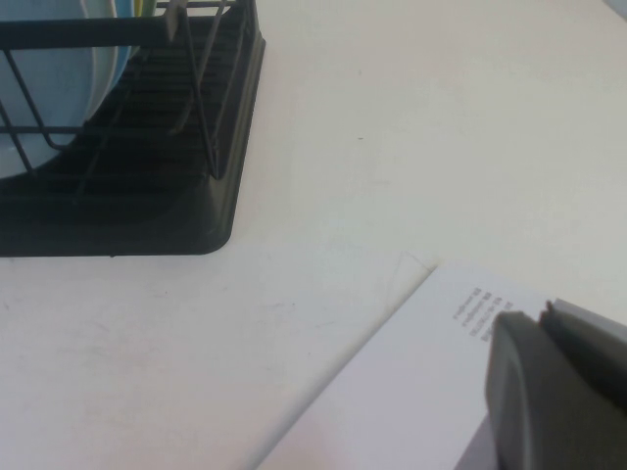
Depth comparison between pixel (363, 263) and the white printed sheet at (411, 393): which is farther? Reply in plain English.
Between the white printed sheet at (411, 393) and pixel (363, 263), the one that lies farther from the camera is pixel (363, 263).
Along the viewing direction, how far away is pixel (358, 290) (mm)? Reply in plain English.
The z-distance from the camera to pixel (358, 290) is 300 mm.
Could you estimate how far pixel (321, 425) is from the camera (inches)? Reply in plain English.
The z-distance from the camera to pixel (321, 425) is 9.3 in.
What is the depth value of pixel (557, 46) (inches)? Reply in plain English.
The camera sees pixel (557, 46) at a depth of 19.8 in.
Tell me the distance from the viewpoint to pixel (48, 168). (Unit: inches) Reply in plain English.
The camera sees pixel (48, 168) at a depth of 12.9 in.
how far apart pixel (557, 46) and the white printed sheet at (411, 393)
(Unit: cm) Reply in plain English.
Straight-line distance, pixel (557, 46) to the white printed sheet at (411, 393): 38.1 cm.
